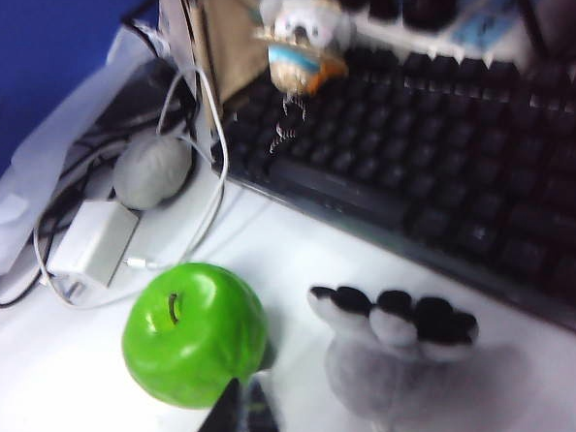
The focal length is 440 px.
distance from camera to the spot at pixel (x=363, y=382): 203 mm
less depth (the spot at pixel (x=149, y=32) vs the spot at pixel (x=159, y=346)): the spot at pixel (x=159, y=346)
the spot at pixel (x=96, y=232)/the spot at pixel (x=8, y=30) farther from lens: the spot at pixel (x=8, y=30)
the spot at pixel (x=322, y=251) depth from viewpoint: 308 mm
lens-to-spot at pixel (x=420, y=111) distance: 283 mm
